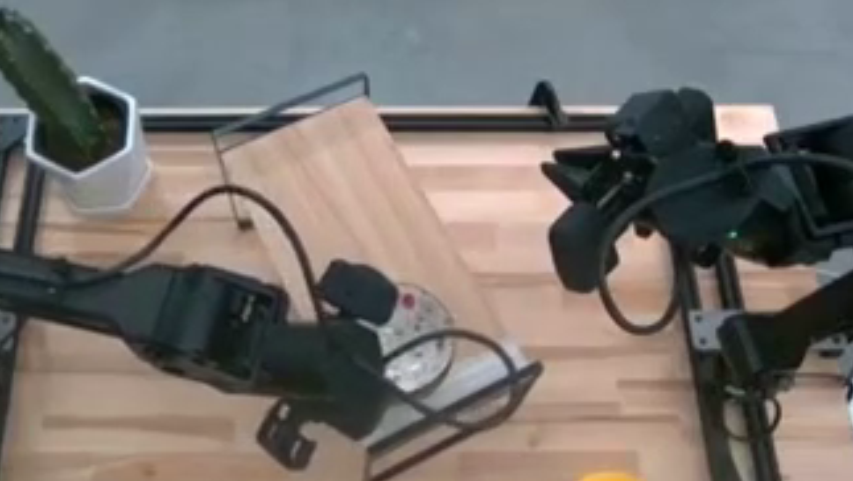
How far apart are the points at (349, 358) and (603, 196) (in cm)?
23.4
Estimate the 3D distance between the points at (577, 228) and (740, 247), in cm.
10.9
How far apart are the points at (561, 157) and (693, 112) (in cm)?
10.8
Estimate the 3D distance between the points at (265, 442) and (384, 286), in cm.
17.5
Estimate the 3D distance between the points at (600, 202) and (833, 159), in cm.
15.9
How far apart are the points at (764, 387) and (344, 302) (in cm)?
50.7
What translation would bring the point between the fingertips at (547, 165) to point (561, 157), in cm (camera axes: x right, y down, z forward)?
0.9, -0.6, -0.7
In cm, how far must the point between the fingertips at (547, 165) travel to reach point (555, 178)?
2.5
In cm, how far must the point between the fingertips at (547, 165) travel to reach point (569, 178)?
4.5
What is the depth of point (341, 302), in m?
0.715
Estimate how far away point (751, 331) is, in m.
0.890
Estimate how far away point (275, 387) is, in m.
0.610
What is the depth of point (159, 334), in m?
0.577
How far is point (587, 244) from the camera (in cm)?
60.4
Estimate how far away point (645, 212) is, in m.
0.622
